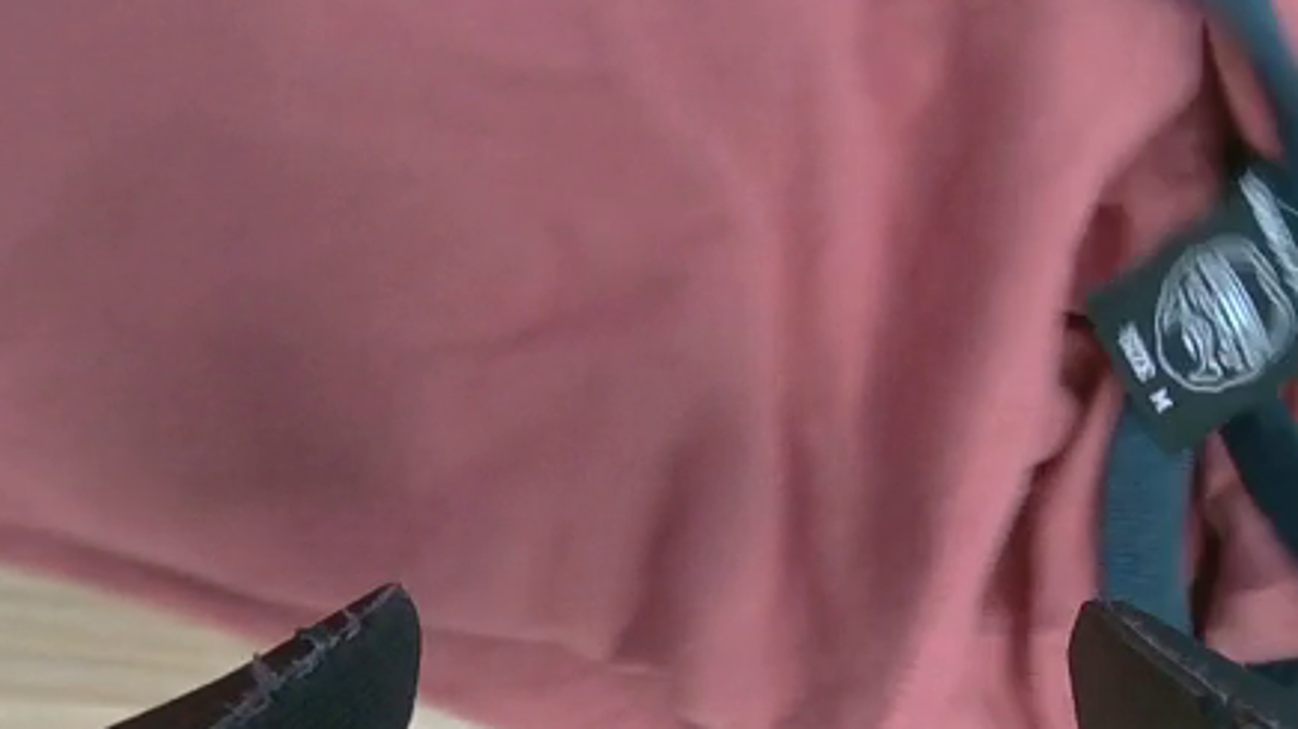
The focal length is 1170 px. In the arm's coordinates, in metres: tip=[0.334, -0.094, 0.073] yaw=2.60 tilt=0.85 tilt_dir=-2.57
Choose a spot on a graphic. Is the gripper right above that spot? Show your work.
Graphic: at (1225, 313)
Going straight down, the gripper lands at: (619, 550)
Gap right in the picture ≈ 0.103 m
Gap up in the picture ≈ 0.039 m
Picture right, in the arm's axes = (cos(yaw), sin(yaw)) = (cos(2.60), sin(2.60)) = (-0.857, 0.516)
Picture up, in the arm's axes = (-sin(yaw), cos(yaw)) = (-0.516, -0.857)
Move = gap right × picture right + gap up × picture up = 0.103 × (-0.857, 0.516) + 0.039 × (-0.516, -0.857) = (-0.108, 0.020) m
Goal = tip + move = (0.334, -0.094) + (-0.108, 0.020) = (0.226, -0.074) m
Distance to move = √((-0.108)² + 0.020²) = 0.110 m
Lined up (within 0.02 m)? 0.110 ≥ 0.02, so no
